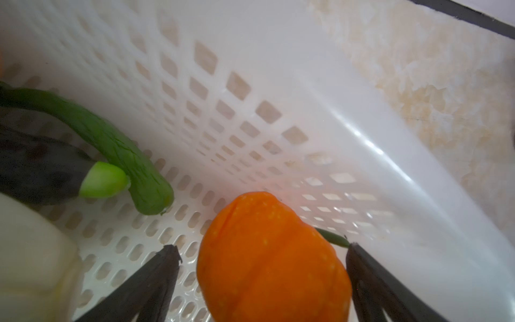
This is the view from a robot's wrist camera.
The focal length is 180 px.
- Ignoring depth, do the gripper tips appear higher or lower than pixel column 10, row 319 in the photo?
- higher
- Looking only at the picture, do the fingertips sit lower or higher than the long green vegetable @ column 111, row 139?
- lower
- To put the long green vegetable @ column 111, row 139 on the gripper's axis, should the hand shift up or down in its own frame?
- up
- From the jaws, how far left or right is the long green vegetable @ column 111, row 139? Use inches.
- left 3 inches
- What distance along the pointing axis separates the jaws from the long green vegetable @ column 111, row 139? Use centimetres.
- 3 centimetres
